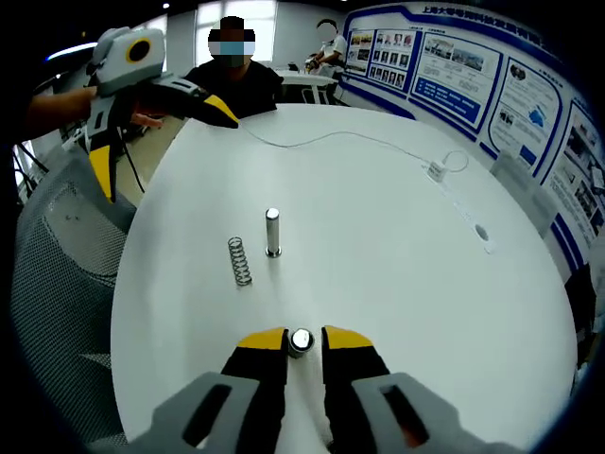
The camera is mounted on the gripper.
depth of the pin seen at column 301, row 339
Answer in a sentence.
Relative to the camera, the pin seen at column 301, row 339 sits at a depth of 10.5 cm.
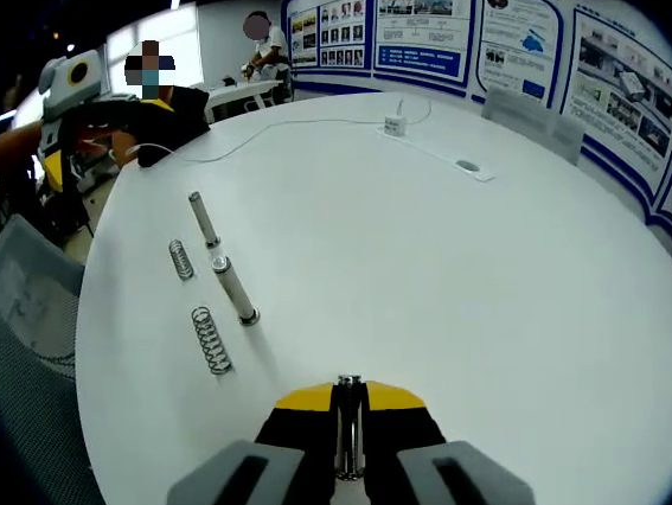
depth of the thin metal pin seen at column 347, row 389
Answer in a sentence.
Relative to the camera, the thin metal pin seen at column 347, row 389 sits at a depth of 10.9 cm.
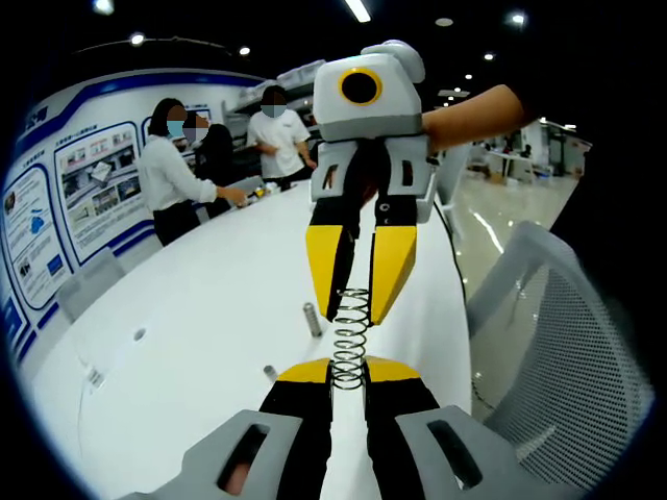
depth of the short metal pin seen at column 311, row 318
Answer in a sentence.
Relative to the camera, the short metal pin seen at column 311, row 318 sits at a depth of 28.4 cm.
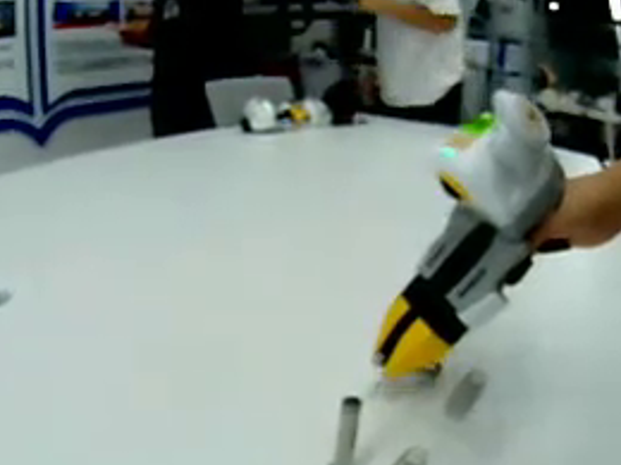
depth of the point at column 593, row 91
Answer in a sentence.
Relative to the camera, the point at column 593, row 91 sits at a depth of 422.3 cm.
